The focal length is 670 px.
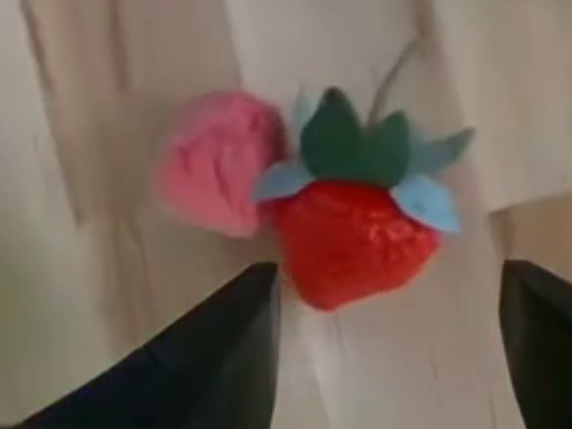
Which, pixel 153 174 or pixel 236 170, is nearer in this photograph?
pixel 236 170

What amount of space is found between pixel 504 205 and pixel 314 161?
4.6 cm

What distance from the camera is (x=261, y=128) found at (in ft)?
0.434

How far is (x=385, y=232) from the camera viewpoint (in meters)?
0.117

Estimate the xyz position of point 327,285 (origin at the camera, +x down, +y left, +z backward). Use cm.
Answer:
(1.3, -0.8, -12.8)

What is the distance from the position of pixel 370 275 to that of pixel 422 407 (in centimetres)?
4.2

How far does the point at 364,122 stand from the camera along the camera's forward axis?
143 mm

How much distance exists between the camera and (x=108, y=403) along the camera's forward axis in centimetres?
6.5

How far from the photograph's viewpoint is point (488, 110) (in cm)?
14.1

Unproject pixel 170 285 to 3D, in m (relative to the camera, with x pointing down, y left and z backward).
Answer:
(0.015, 0.025, -0.151)

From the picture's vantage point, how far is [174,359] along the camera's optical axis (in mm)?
73

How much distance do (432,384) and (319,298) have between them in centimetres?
3.7

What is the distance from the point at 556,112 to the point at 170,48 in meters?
0.085

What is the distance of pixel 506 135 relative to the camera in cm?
14.1

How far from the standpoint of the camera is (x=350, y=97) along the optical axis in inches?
5.64

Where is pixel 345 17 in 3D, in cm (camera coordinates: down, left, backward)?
(-4.3, -1.3, -14.2)

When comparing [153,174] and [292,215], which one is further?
[153,174]

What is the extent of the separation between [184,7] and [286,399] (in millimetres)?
89

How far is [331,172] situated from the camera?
12.1cm

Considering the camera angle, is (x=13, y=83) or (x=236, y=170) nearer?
(x=236, y=170)
